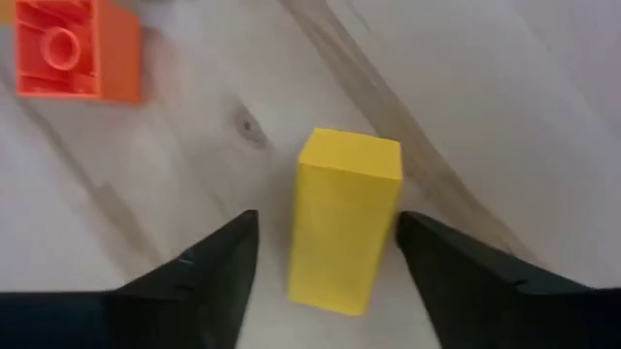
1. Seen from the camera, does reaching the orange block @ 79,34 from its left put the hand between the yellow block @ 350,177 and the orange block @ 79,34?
no
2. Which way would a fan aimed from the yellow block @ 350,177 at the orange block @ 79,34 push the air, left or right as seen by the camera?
left
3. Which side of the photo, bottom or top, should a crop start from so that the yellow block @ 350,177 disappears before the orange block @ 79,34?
bottom
